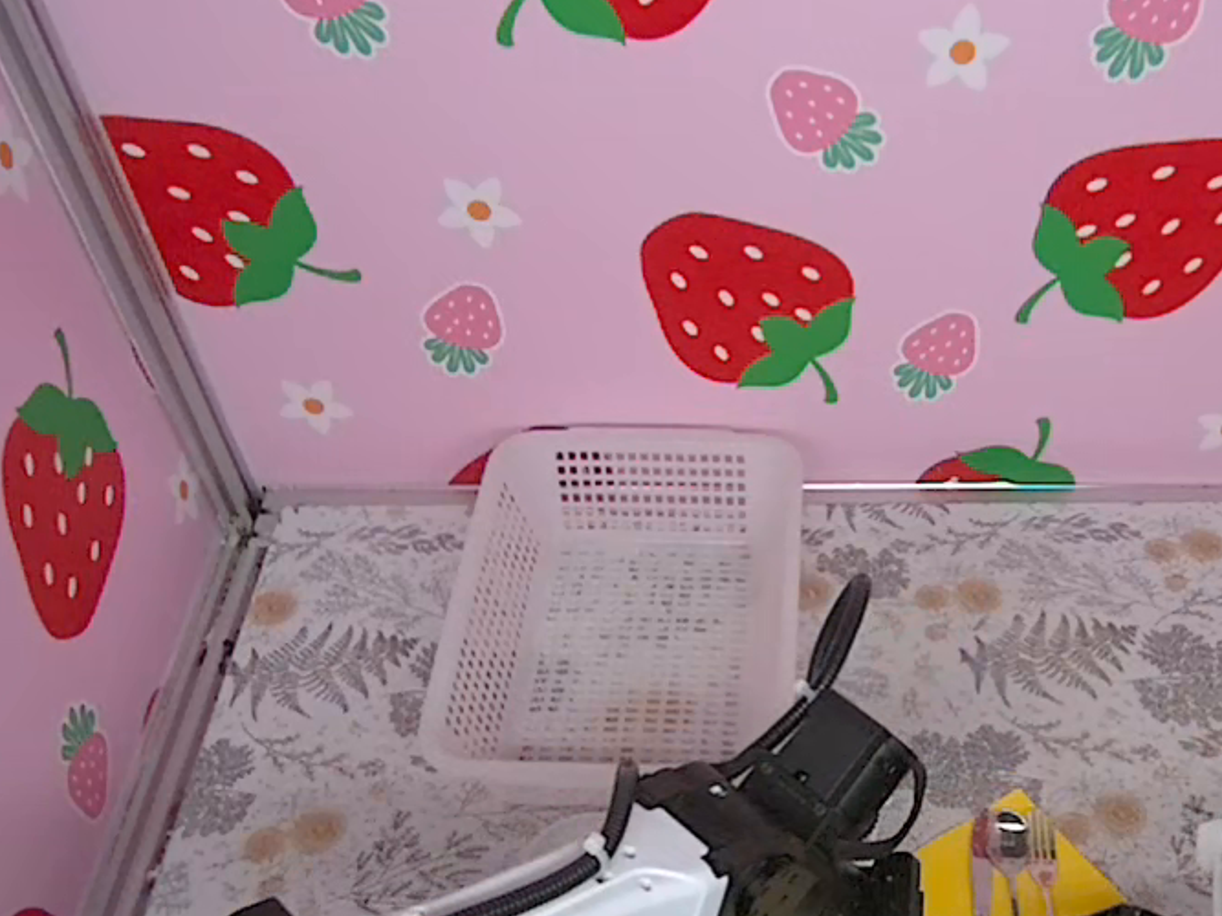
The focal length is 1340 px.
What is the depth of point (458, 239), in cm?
107.8
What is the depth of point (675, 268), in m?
1.104
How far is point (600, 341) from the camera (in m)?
1.162
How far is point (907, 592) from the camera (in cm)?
117.8
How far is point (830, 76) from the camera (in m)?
0.982
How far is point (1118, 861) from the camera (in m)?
1.000
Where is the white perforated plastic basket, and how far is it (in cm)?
(616, 590), 117.0 cm
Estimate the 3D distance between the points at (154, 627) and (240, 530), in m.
0.126
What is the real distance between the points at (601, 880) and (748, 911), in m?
0.090
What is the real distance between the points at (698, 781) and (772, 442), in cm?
55.5
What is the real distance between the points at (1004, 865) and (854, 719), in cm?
34.3
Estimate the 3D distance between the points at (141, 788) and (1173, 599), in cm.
88.5
